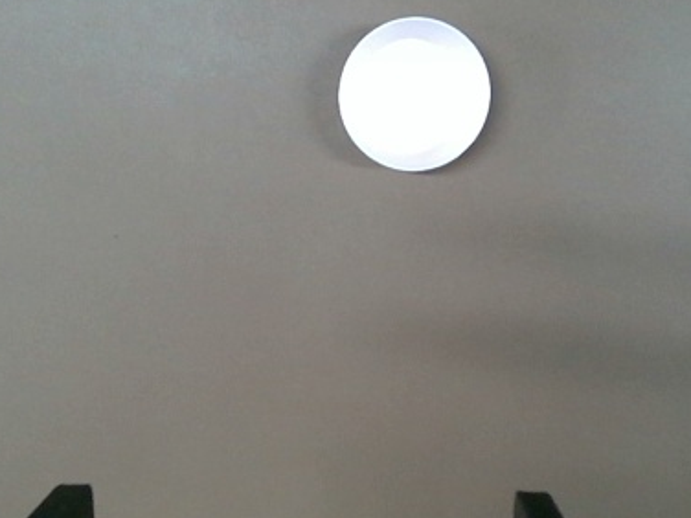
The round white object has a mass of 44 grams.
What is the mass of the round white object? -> 44 grams
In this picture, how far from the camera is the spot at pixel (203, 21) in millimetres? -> Roughly 605 millimetres from the viewpoint.
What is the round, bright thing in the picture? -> It is a white circular object that looks like a shallow bowl or dish.
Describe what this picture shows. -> A round white dish-like object sits on a plain greyish-brown surface, with two dark gripper tips showing at the bottom edge.
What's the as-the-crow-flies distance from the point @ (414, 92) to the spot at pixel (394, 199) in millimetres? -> 93 millimetres or so.
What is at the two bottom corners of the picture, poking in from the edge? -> Dark gripper fingertips
